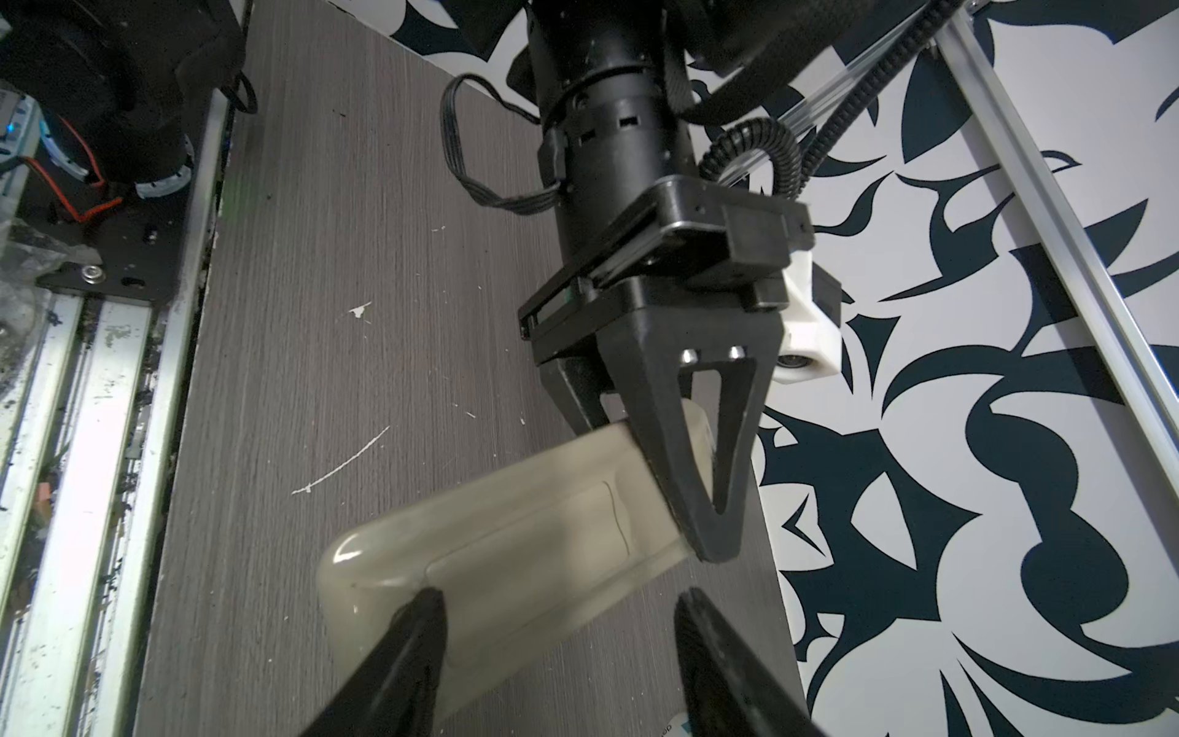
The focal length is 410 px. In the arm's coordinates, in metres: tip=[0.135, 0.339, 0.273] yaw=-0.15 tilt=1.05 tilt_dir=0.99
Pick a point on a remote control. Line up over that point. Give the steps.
Remote control: at (510, 561)
Where the gripper would land: (522, 606)
Error right in the image ≈ -0.004 m
Error up in the image ≈ 0.009 m
Image right, in the arm's axes = (cos(yaw), sin(yaw)) = (cos(-0.15), sin(-0.15)) = (0.989, -0.149)
Image up, in the arm's axes = (-sin(yaw), cos(yaw)) = (0.149, 0.989)
Move = error right × image right + error up × image up = -0.004 × (0.989, -0.149) + 0.009 × (0.149, 0.989) = (-0.003, 0.009) m
New position = tip + move = (0.135, 0.339) + (-0.003, 0.009) = (0.132, 0.348) m
Distance to move = √((-0.003)² + 0.009²) = 0.009 m
Lined up already (within 0.02 m)? 0.009 < 0.02, so yes
